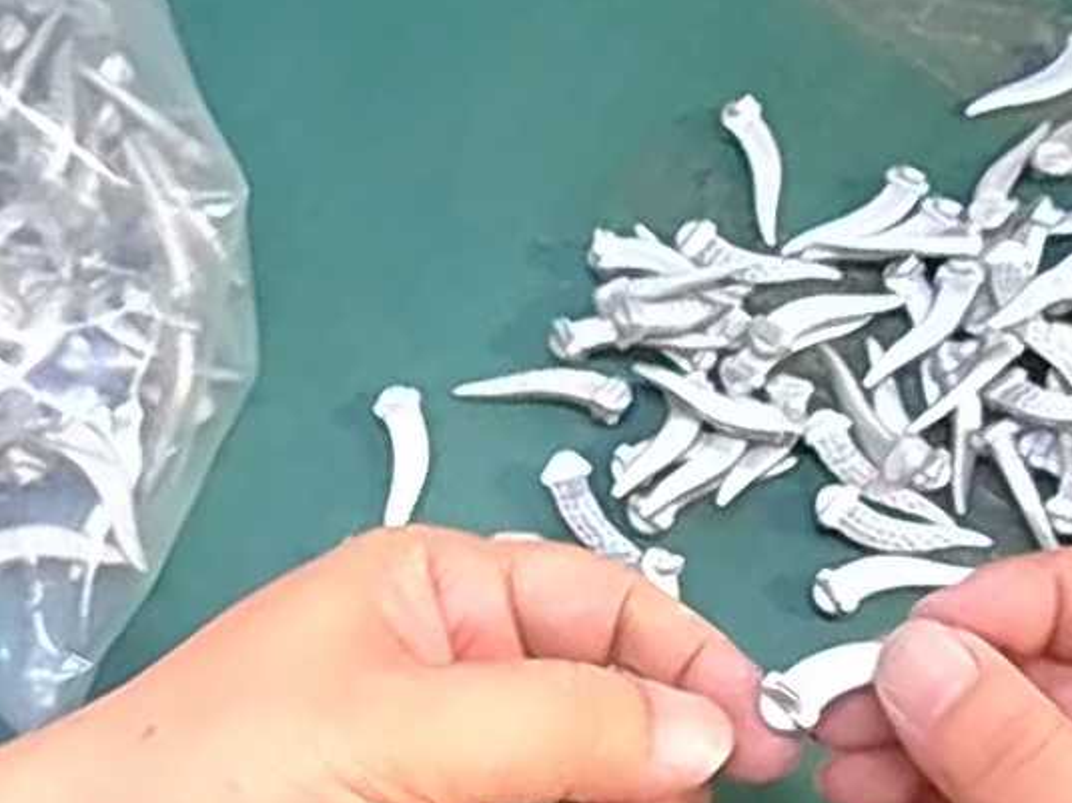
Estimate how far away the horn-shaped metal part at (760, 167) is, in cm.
34.9
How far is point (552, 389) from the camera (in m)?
0.323
